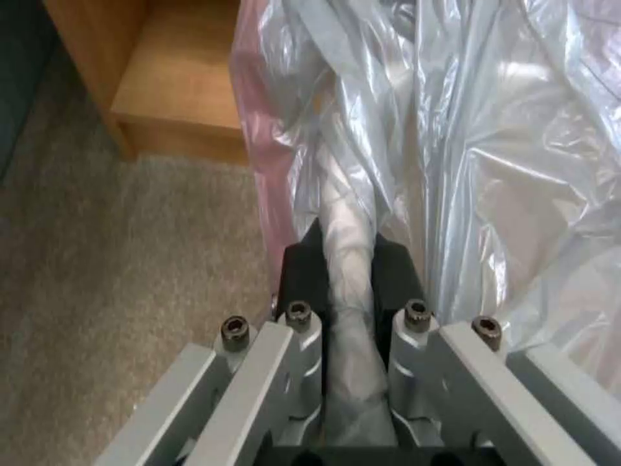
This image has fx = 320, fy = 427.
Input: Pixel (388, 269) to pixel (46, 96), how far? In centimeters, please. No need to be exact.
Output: 51
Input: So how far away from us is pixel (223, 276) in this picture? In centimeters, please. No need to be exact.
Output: 36
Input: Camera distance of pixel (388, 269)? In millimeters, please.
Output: 111
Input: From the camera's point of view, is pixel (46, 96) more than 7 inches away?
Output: Yes
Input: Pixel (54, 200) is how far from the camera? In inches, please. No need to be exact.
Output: 15
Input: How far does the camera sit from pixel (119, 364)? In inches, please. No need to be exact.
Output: 13
